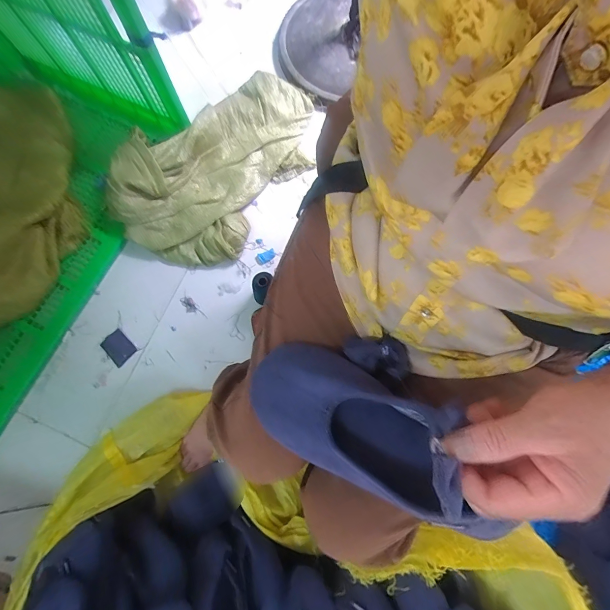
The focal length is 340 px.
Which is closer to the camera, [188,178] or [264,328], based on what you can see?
[264,328]

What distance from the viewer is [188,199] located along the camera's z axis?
86.8 centimetres

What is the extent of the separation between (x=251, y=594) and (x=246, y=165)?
0.917m

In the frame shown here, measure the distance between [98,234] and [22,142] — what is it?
253 mm

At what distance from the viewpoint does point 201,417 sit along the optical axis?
0.750m

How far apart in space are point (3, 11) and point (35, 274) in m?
0.586

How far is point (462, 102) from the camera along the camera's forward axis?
17.1 centimetres

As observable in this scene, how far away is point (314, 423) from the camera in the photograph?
313 mm

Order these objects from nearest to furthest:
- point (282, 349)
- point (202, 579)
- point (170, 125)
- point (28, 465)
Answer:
point (282, 349)
point (202, 579)
point (28, 465)
point (170, 125)

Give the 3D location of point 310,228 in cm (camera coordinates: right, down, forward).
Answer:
(0.6, -9.1, 39.7)

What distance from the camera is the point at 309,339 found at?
356 millimetres

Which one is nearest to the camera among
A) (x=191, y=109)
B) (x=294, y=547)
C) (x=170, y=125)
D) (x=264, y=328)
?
(x=264, y=328)

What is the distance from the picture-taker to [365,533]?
1.047 feet

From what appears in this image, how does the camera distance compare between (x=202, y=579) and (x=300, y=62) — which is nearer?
(x=202, y=579)

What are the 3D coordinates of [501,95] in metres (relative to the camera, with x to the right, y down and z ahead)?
(0.094, -0.100, 0.161)

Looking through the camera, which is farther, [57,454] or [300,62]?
[300,62]

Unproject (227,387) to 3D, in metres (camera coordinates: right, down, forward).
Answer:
(-0.106, 0.113, 0.459)

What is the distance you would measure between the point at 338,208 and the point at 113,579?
0.684 m

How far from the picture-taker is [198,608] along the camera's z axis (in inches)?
21.11

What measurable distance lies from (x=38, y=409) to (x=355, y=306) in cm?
84.7

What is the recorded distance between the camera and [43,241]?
793 millimetres

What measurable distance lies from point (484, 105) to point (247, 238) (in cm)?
75.9

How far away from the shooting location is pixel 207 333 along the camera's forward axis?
2.774 ft
